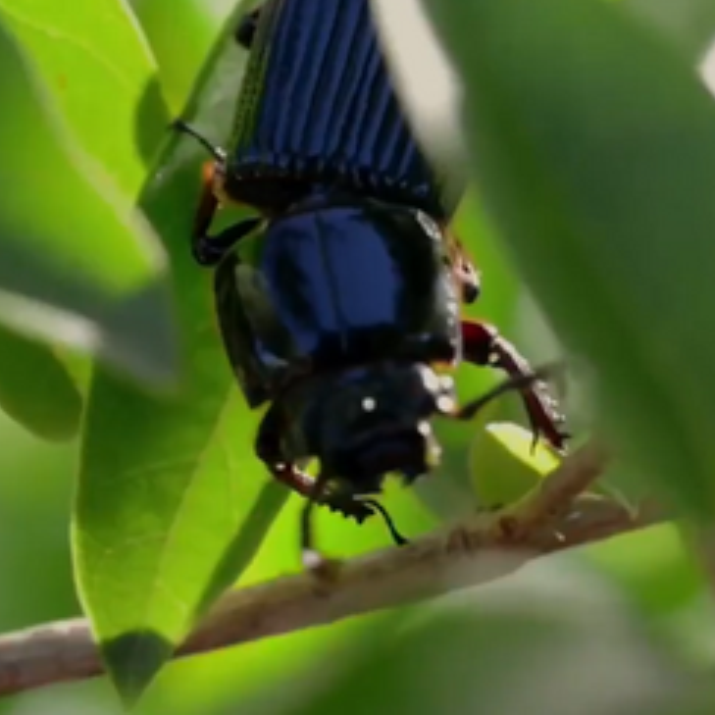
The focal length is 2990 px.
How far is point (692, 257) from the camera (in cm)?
9.0
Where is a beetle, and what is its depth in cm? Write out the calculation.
Pixel: (354, 348)
Opposite edges: (307, 195), (404, 542)
Apparent span = √((404 - 307)² + (542 - 195)²) = 360 px
Physical span ≈ 1.6 cm
Depth = focal length · physical span / apparent span = 2990 · 1.6 / 360 = 13.3 cm
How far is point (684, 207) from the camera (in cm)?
9.0
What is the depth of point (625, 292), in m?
0.090
